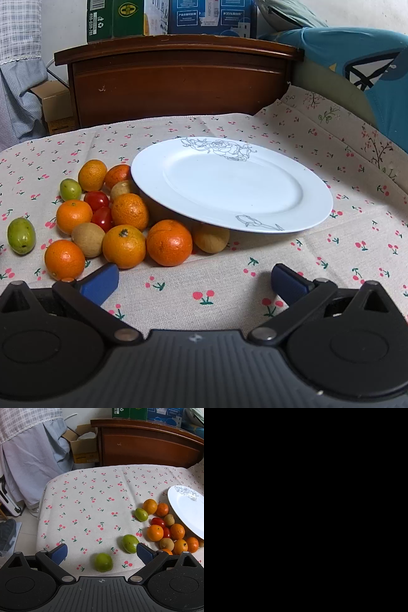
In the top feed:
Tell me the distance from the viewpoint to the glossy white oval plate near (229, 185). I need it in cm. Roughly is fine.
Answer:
Looks like 23 centimetres.
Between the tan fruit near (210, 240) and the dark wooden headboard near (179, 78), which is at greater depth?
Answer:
The dark wooden headboard, it's more distant.
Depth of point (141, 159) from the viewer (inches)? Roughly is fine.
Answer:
That's 9 inches.
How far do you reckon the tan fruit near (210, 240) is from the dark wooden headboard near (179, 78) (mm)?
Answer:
They're about 367 millimetres apart.
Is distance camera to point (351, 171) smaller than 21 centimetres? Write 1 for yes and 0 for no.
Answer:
0
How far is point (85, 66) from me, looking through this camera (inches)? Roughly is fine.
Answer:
I'd estimate 14 inches.
